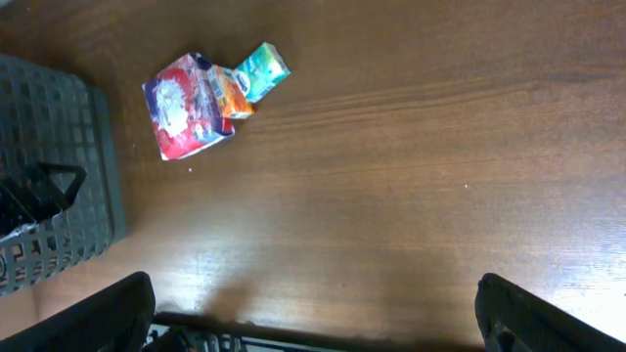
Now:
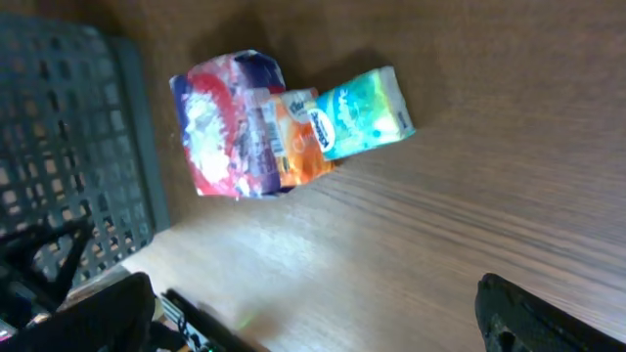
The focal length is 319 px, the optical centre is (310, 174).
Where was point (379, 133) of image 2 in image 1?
[271, 71]
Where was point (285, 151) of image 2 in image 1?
[223, 93]
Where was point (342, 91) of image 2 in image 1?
[250, 57]
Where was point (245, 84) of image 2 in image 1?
[196, 66]
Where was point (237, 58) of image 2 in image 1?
[190, 54]
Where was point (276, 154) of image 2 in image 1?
[218, 98]
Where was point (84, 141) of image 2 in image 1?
[64, 145]
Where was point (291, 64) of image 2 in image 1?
[221, 63]
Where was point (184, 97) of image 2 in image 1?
[154, 89]
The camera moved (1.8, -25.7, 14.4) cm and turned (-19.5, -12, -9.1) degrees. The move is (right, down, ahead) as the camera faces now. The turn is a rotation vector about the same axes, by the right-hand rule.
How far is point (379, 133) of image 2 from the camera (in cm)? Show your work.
In image 1: (271, 71)
Lens distortion: small
Without the rotation = (271, 71) rotated by (19.5, 12, 9.1) degrees = (368, -71)
Disparity in y = -71 − 133 = -204 px
Pixels from centre = -71 − 174 = -245 px
Depth = (focal length × move down − pixels from centre × move ahead) / disparity = (319 × (-25.7) − (-245) × 14.4) / (-204) = (-8198.3 − (-3528)) / (-204) = -4670.3 / (-204) = 22.9 cm
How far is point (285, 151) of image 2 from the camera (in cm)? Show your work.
In image 1: (223, 93)
Lens distortion: small
Without the rotation = (223, 93) rotated by (19.5, 12, 9.1) degrees = (309, -44)
Disparity in y = -44 − 151 = -195 px
Pixels from centre = -44 − 174 = -218 px
Depth = (focal length × move down − pixels from centre × move ahead) / disparity = (319 × (-25.7) − (-218) × 14.4) / (-195) = (-8198.3 − (-3139.2)) / (-195) = -5059.1 / (-195) = 25.9 cm
